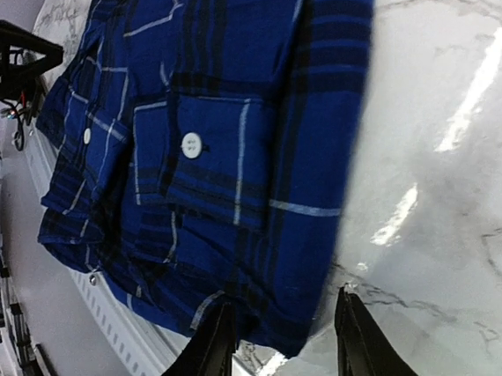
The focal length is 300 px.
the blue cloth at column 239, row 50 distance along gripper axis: 7 cm
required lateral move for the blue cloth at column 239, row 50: Left
